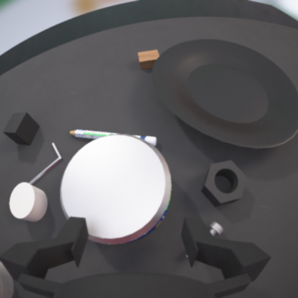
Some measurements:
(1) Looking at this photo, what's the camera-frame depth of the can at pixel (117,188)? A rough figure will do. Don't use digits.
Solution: Eleven centimetres
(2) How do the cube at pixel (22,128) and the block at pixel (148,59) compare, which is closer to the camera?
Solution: The cube
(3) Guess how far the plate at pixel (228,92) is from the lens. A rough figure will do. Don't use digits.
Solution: Eighteen centimetres
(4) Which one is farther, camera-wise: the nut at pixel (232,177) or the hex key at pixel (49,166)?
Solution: The hex key
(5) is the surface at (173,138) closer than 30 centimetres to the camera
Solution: Yes
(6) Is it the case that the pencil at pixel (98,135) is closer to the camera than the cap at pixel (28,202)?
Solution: No
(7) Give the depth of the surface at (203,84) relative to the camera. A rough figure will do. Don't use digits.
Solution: Nineteen centimetres
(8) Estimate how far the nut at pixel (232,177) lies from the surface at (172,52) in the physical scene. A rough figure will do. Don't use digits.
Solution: Eighteen centimetres
